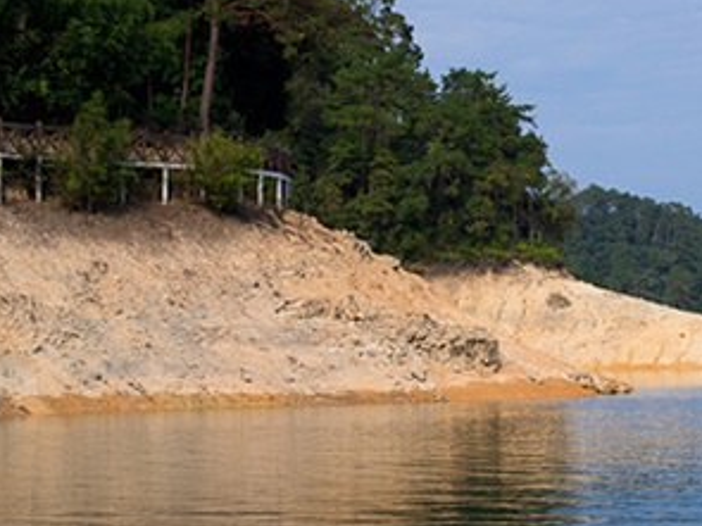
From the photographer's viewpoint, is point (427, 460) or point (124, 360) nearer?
point (427, 460)

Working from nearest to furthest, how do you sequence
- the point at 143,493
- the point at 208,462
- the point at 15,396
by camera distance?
the point at 143,493 < the point at 208,462 < the point at 15,396

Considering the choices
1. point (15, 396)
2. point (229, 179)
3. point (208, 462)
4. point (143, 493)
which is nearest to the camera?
point (143, 493)

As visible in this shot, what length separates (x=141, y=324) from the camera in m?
51.4

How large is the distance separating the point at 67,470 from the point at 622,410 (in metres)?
24.3

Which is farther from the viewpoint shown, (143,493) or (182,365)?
(182,365)

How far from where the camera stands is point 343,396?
52601 mm

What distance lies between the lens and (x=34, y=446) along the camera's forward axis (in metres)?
36.3

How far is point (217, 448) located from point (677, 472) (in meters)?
9.93

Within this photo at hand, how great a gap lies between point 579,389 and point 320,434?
25.7 m

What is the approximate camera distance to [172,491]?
88.7 ft

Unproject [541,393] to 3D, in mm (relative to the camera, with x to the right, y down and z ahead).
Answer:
(6951, 4775, 60756)

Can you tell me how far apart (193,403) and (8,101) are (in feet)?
49.7

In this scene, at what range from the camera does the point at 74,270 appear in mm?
52314

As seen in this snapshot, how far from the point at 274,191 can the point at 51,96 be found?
9385mm

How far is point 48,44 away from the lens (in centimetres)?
5985

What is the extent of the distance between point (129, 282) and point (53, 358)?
4.79m

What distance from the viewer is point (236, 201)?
193ft

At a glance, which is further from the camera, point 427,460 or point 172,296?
point 172,296

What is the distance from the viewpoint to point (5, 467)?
31447mm

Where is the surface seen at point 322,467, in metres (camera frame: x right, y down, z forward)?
(-0.50, 3.72, 30.88)

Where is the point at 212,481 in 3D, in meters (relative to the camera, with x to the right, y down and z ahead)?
(-2.28, 3.65, 28.49)

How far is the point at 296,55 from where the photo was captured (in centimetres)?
7146
